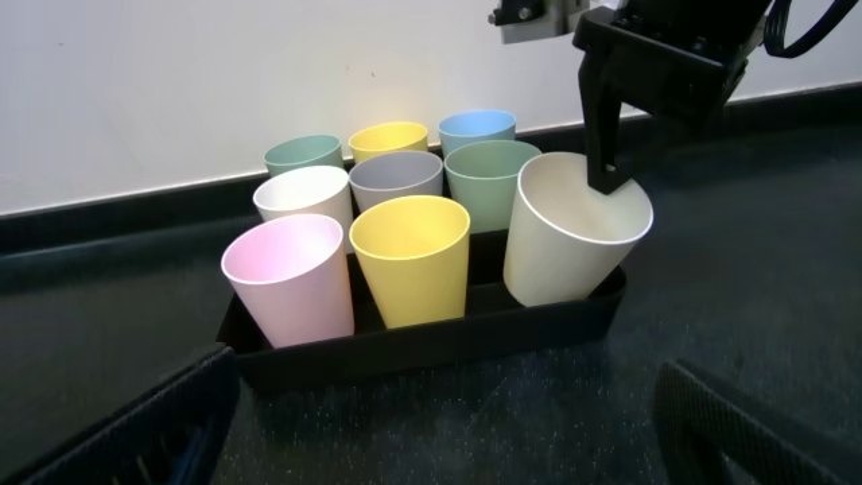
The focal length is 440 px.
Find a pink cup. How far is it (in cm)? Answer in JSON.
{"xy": [283, 260], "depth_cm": 29.8}
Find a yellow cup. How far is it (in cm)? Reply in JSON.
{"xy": [411, 231], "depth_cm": 30.1}
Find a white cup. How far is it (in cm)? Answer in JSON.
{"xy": [567, 241], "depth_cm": 23.4}
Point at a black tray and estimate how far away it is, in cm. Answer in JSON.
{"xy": [501, 329], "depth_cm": 27.3}
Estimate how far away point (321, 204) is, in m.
0.330
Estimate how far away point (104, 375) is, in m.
0.325
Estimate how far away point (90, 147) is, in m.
0.480
